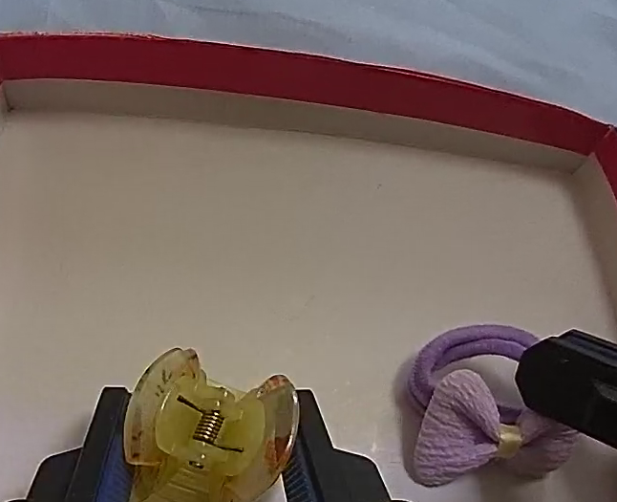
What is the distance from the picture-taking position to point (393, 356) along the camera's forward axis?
155 millimetres

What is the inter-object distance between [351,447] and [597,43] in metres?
0.244

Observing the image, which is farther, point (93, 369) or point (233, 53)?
point (233, 53)

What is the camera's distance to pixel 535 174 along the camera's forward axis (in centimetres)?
20.5

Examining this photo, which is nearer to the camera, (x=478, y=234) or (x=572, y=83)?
(x=478, y=234)

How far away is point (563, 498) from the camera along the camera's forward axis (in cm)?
15.0

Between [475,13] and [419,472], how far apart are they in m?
0.196

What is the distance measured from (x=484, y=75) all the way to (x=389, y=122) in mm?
67

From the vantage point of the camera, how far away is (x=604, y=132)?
195 millimetres

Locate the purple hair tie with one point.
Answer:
[462,411]

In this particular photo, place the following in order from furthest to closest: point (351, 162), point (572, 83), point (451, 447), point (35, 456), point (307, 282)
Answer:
1. point (572, 83)
2. point (351, 162)
3. point (307, 282)
4. point (451, 447)
5. point (35, 456)

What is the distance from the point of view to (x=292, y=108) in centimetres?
17.6

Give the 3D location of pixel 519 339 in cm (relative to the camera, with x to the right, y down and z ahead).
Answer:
(6.1, 2.5, 15.9)

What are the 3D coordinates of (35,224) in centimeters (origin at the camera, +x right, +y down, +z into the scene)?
(-7.1, -0.7, 14.2)

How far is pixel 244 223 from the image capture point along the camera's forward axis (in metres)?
0.160

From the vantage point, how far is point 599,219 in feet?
0.649

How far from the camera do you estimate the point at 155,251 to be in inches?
5.86

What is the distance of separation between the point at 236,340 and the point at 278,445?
0.134 feet
